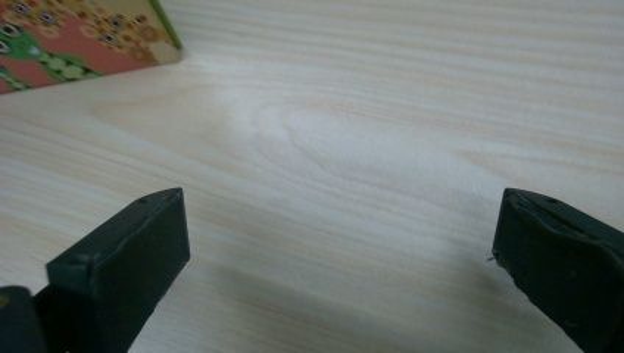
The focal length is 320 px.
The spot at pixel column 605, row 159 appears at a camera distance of 4.5 inches.
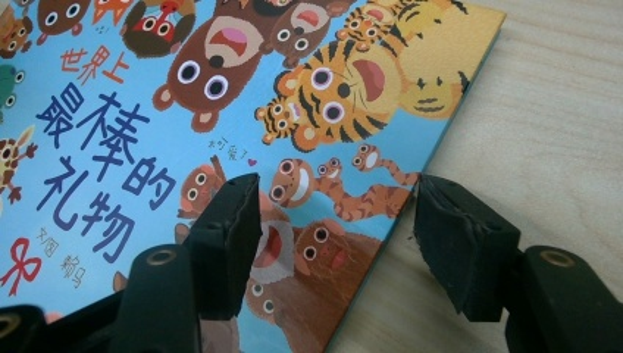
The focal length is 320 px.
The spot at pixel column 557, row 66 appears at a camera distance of 4.5 inches.
